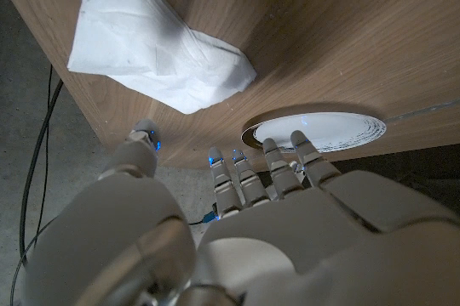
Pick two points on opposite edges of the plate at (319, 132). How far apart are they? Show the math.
Physical span ≈ 25.7 cm
Edges: (243, 132), (384, 132)
Span in pixels = 384 - 243 = 141 px
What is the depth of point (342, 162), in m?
0.667
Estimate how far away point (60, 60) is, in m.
0.215
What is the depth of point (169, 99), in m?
0.269
